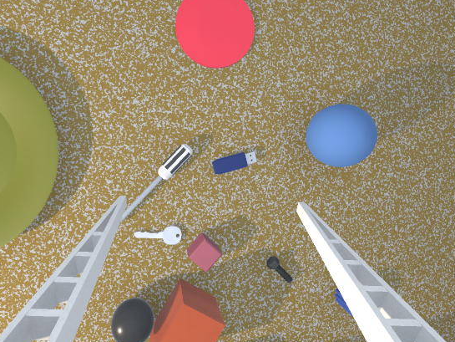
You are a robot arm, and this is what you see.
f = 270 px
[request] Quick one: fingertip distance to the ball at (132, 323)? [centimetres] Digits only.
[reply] 20.5
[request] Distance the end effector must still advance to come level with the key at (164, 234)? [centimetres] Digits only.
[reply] 13.3
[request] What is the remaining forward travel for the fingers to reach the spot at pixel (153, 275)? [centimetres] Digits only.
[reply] 11.8
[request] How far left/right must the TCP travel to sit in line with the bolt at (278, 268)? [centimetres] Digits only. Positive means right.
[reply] 8.6
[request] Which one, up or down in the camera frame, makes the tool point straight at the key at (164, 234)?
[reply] down
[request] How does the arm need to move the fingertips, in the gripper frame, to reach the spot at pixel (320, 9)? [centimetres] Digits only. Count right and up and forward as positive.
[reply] 13.8, 10.0, 25.1
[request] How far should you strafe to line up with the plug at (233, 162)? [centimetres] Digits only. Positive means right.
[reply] 3.4
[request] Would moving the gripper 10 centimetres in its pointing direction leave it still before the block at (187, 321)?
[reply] No.
